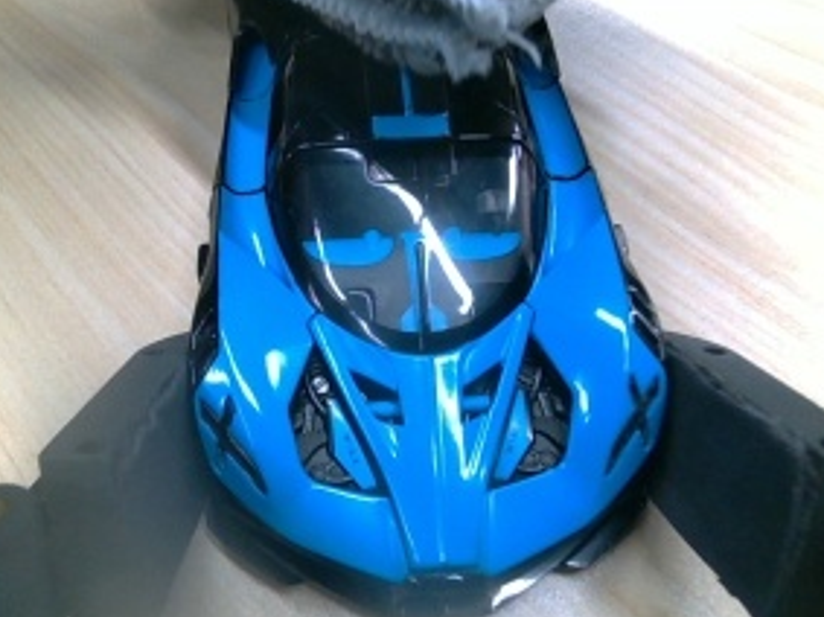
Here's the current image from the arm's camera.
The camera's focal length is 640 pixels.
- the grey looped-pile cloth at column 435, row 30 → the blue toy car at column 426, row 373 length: 4.6 cm
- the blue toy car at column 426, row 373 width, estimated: 5.9 cm
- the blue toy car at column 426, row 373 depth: 8.7 cm
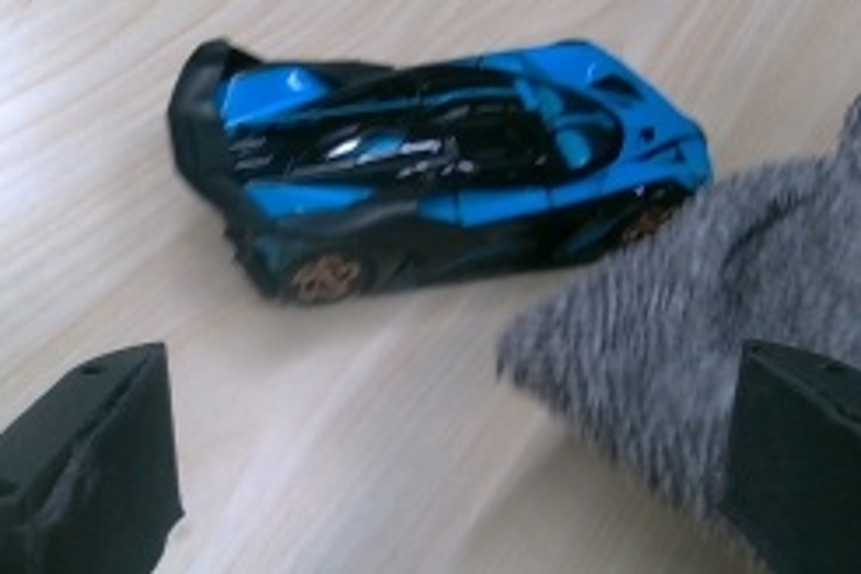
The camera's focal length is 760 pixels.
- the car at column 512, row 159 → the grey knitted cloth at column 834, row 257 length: 8.0 cm
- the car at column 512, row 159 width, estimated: 5.7 cm
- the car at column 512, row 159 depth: 19.0 cm
